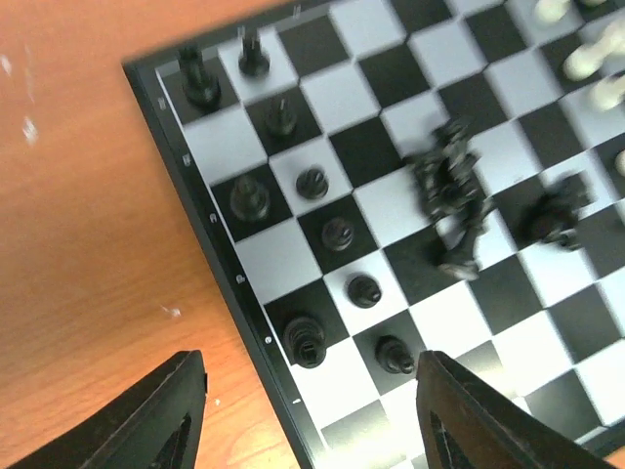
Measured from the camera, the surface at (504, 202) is 20cm away.
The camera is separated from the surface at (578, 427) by 19cm.
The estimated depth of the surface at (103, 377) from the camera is 19cm.
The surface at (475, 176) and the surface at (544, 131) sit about 5cm from each other.
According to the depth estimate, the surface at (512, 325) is 19cm from the camera.
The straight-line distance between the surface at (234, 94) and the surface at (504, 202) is 15cm.
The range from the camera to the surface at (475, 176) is 20cm.
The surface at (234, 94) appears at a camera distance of 19cm.
